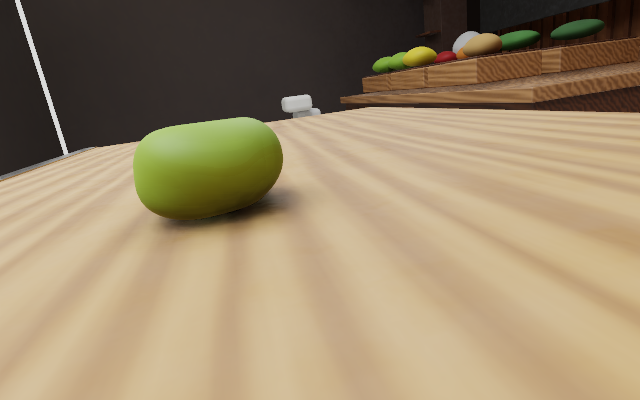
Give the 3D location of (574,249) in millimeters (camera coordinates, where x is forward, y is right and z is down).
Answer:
(175, 118, 23)

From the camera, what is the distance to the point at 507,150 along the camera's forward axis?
397 millimetres

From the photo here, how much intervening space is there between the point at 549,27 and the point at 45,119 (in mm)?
6779

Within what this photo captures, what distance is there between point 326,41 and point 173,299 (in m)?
5.720

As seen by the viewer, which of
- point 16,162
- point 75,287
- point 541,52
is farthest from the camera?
point 16,162

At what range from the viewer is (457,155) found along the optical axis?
1.330 ft

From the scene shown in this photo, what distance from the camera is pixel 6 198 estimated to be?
51.4cm

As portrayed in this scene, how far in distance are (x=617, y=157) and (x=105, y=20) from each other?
5.697 meters

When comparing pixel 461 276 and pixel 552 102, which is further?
pixel 552 102

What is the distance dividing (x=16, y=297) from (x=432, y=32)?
5.685 m

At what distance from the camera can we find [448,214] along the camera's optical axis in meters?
0.240

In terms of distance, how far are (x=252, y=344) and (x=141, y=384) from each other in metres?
0.038

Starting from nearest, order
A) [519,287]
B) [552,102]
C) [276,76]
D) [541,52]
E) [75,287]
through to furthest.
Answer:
[519,287]
[75,287]
[552,102]
[541,52]
[276,76]

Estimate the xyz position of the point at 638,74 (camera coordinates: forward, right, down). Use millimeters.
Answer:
(2095, 1768, -697)

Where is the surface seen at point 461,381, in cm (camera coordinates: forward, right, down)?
(10.9, 4.1, 5.3)

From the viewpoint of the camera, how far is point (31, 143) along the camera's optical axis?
4464mm

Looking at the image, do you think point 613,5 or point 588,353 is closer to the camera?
point 588,353

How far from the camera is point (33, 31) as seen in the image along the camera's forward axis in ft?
14.889

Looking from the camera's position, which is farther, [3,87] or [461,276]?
[3,87]

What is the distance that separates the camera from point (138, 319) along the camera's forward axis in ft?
0.544

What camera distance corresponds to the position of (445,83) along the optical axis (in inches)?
122.49

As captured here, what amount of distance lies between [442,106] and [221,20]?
3523 millimetres

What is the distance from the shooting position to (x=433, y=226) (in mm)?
224
